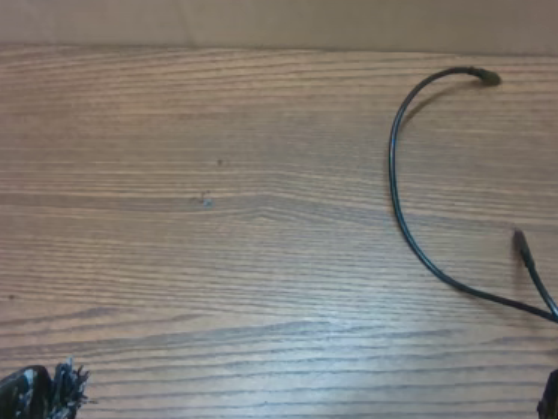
**Question:** Estimate the distance between the camera and the surface at (323, 317). In inches, please. Answer in a sentence.
**Answer:** The surface at (323, 317) sits 14.4 in from the camera.

**Question:** camera to the surface at (329, 192) distance pls
In inches, please. Answer in a sentence.
**Answer:** The estimated depth of the surface at (329, 192) from the camera is 15.9 in.

**Question:** Please verify whether the lens is less than 26 in from the surface at (519, 358).
**Answer:** yes

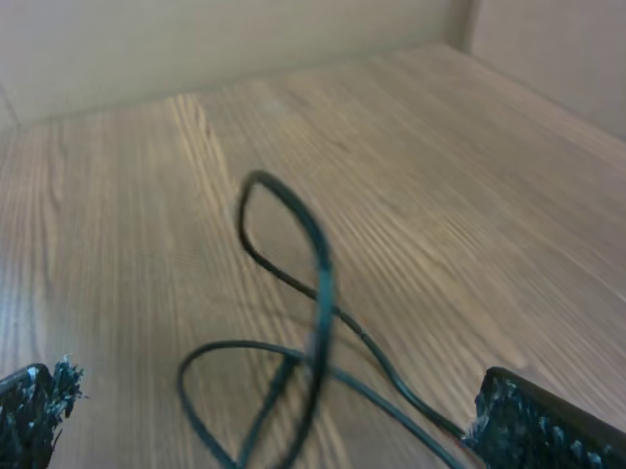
**Question:** Estimate the distance between the camera and the surface at (577, 180). In inches, please. Answer in a sentence.
**Answer:** The surface at (577, 180) sits 15.5 in from the camera.

**Question:** camera to the surface at (397, 145) distance pls
In inches, please. Answer in a sentence.
**Answer:** The estimated depth of the surface at (397, 145) from the camera is 17.4 in.

**Question:** Please verify whether the lens is less than 30 in from the surface at (433, 97).
**Answer:** yes

